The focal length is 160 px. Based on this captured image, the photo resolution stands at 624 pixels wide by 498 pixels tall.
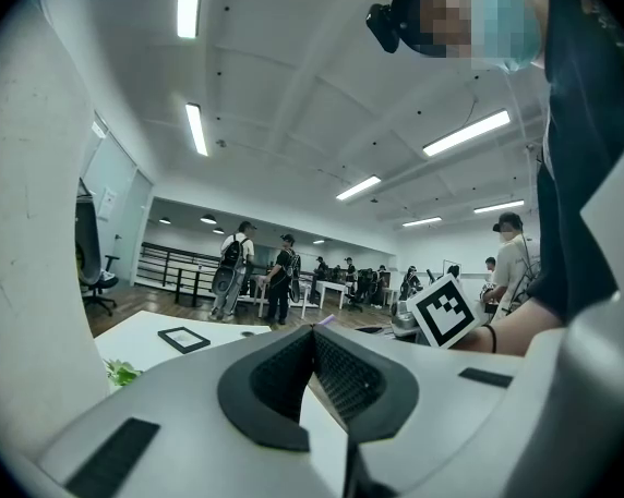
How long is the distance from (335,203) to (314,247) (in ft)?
6.056

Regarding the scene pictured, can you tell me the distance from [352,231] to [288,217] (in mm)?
2306

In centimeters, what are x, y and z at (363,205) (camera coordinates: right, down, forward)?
(175.6, -147.3, 533.0)

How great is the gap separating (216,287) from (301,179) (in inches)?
150.44

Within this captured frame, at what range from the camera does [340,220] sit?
5350 mm

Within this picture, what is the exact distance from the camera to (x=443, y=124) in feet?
6.354

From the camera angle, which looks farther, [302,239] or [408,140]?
[302,239]

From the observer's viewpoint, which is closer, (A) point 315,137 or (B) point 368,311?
(A) point 315,137

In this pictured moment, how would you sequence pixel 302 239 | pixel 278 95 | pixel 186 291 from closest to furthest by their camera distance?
pixel 278 95
pixel 186 291
pixel 302 239

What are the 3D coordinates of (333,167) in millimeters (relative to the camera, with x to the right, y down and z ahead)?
(545, -2070, 3877)

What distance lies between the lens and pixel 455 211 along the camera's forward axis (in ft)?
13.232

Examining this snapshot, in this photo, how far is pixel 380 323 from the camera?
11.858ft

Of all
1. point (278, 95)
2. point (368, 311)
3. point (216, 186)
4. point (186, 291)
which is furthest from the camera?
point (368, 311)

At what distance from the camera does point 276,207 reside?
14.475 ft

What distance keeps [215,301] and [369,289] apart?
4.438 m

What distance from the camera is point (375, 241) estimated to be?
5.937 metres

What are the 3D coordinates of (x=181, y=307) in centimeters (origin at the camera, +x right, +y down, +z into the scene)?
(-227.8, 105.2, 234.7)

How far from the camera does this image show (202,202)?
3.500 metres

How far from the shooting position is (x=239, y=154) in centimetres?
366.2

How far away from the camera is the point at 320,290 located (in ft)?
15.380

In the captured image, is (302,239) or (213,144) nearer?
(213,144)

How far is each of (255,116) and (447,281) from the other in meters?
3.723

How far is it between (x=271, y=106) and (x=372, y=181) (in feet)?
7.610
